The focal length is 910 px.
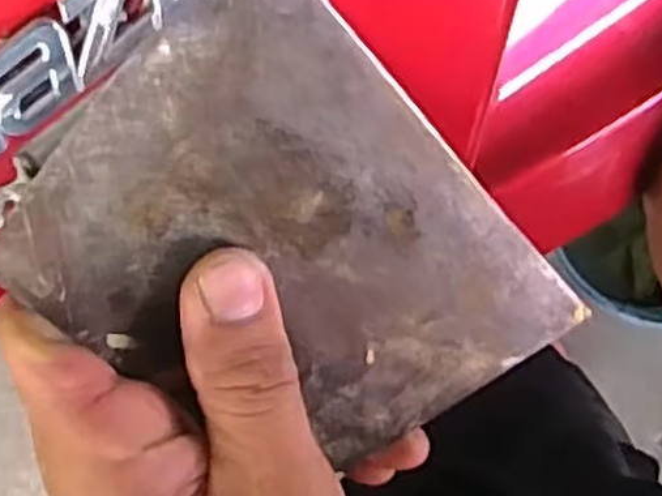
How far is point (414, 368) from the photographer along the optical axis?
0.825 feet

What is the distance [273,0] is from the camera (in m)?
0.192

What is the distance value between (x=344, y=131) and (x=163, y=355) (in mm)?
72

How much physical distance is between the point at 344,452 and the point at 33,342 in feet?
0.309

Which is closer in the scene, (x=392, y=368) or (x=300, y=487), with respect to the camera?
(x=300, y=487)

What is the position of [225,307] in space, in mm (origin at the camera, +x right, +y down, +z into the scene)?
(-25, 14, 217)

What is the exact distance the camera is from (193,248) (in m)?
0.221

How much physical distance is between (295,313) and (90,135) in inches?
2.79

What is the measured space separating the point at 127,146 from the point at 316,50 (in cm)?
4.8

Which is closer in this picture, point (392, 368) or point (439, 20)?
point (439, 20)

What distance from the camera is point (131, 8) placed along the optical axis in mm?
184

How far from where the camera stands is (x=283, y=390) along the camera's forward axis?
8.57 inches

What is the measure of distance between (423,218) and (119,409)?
0.090 m

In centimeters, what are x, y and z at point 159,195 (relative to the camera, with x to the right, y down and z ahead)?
(-4.1, -1.3, 21.3)

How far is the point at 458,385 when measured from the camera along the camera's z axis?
0.256 meters

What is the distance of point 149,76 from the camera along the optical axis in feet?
0.646

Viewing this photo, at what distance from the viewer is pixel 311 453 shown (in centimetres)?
22.3

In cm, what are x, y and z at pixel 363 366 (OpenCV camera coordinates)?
(0.9, 3.2, 24.7)

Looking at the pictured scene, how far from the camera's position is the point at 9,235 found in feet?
0.665

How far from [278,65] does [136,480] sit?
101mm
